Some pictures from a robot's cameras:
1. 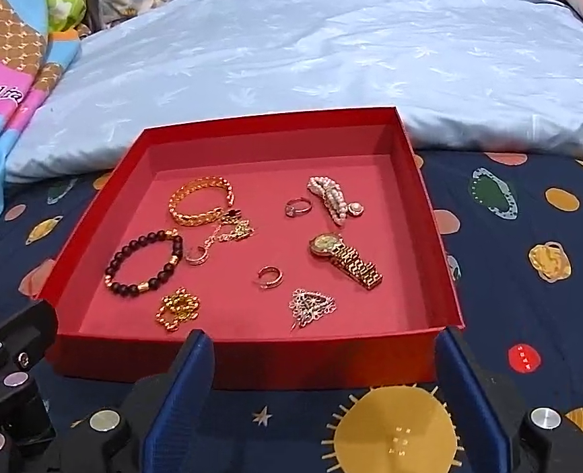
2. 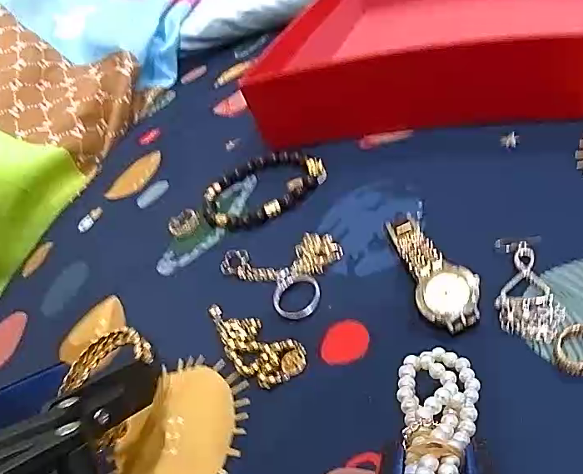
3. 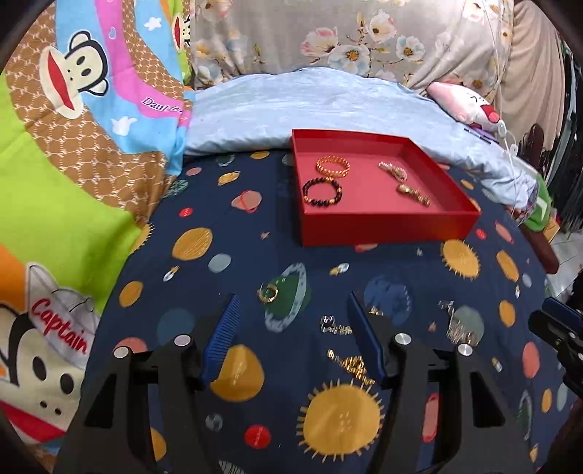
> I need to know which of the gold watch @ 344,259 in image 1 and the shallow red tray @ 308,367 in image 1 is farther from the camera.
gold watch
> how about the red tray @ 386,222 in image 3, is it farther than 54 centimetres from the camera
No.
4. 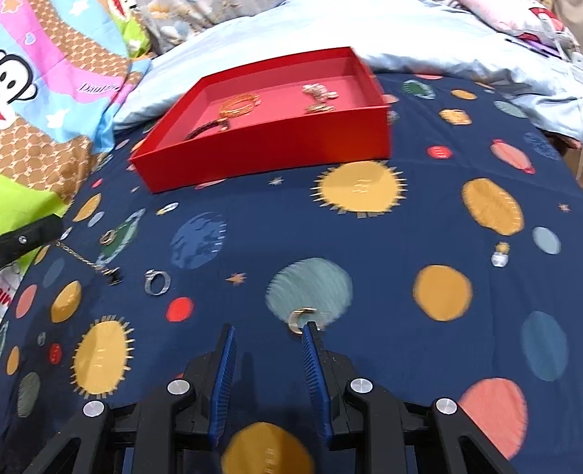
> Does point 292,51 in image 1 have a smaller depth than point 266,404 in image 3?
No.
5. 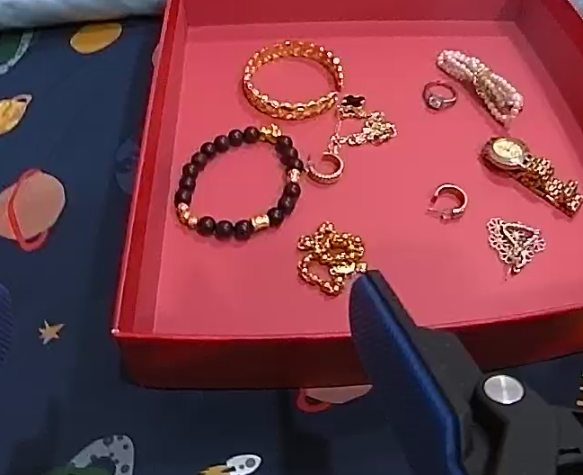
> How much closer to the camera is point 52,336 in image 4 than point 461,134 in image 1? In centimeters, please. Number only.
18.0
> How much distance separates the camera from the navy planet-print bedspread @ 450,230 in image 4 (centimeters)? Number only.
17.0
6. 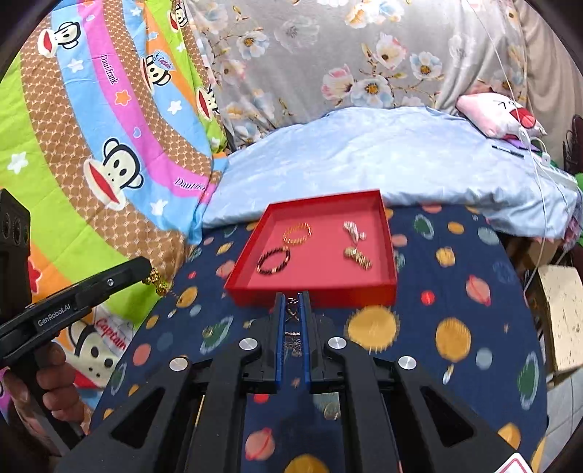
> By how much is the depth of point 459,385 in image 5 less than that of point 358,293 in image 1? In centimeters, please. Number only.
17.2
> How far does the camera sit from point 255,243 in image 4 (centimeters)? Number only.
19.9
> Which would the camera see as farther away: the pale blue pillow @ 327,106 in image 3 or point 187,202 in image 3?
pale blue pillow @ 327,106 in image 3
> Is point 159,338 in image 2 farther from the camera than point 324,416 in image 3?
Yes.
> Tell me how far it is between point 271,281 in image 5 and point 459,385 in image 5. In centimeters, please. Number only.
14.8
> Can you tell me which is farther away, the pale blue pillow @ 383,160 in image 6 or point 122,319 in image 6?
pale blue pillow @ 383,160 in image 6
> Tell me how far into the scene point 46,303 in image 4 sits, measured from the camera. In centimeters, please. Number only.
21.2
